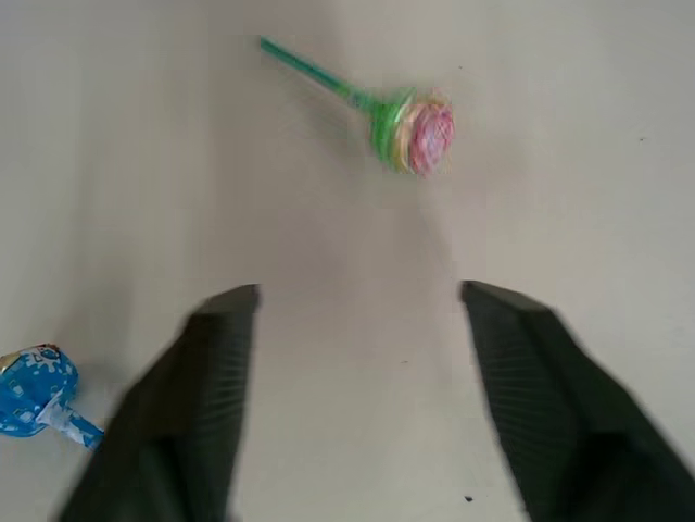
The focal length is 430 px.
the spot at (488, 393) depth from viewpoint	0.088 m.
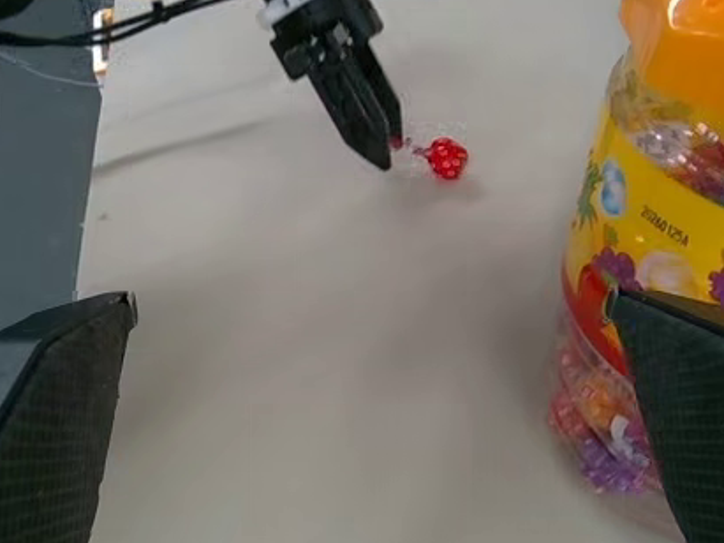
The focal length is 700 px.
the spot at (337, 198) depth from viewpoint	0.415 m.
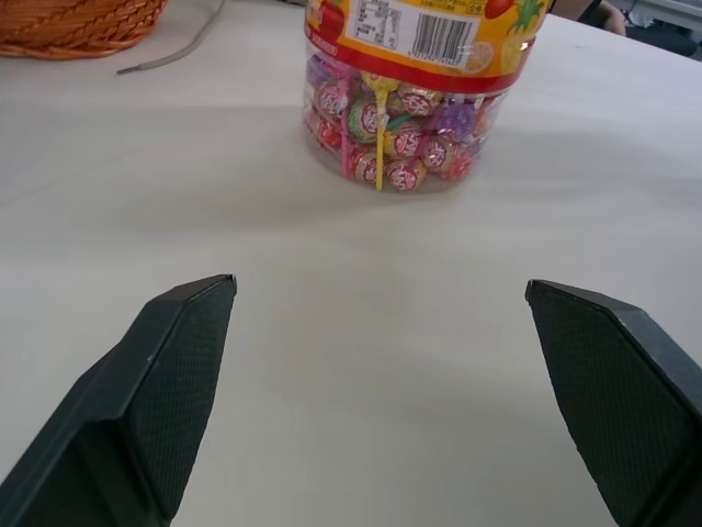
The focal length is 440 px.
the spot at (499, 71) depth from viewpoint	0.236 m.
